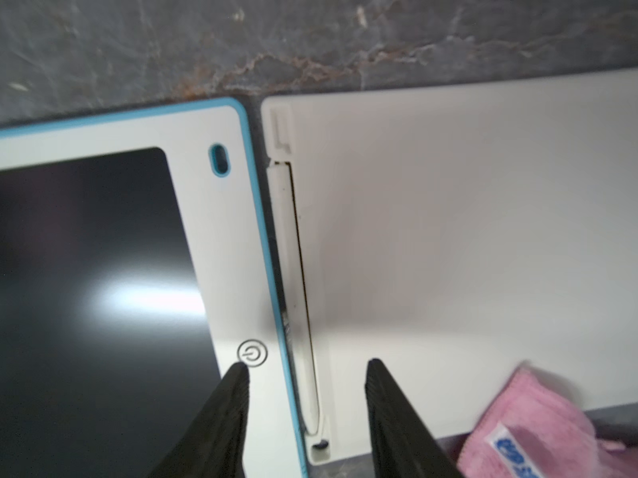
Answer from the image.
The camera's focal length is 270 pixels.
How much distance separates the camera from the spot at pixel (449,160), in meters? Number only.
0.101
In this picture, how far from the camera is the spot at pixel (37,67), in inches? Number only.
3.1
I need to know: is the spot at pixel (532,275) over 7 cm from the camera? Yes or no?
Yes.
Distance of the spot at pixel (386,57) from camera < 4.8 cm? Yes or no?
No.
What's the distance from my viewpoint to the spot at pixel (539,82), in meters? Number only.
0.098
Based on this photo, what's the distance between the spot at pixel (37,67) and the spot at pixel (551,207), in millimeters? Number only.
186
